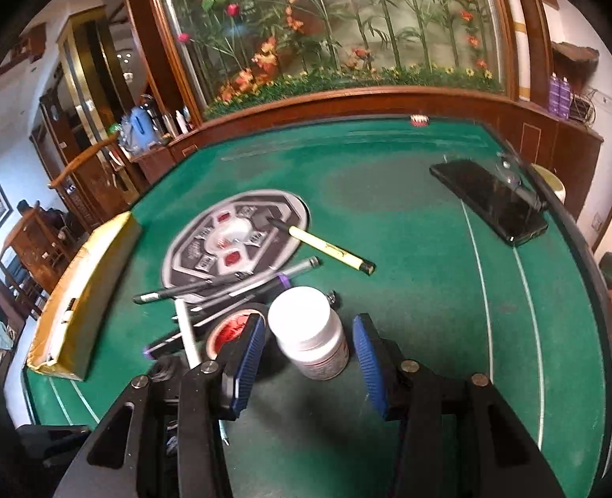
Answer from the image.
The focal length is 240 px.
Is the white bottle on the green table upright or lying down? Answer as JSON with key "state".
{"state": "upright"}

Report the depth value at the round grey control panel at (235, 239). Roughly is fine. Use a full sentence.
Relative to the camera, the round grey control panel at (235, 239) sits at a depth of 269 millimetres.

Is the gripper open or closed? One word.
Open

Measured from the camera, is the yellow-cream pen at (330, 247) farther than the spot at pixel (219, 200)? Yes or no?
no

Is the white bottle at (310, 334) more in the foreground than the black phone at (492, 199)? Yes or no?
yes

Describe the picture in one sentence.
A black gripper with blue fingertips reaches toward a small white bottle on a green game table, with pens, a roll of tape, a round grey panel, a yellow box and a black phone also on it.

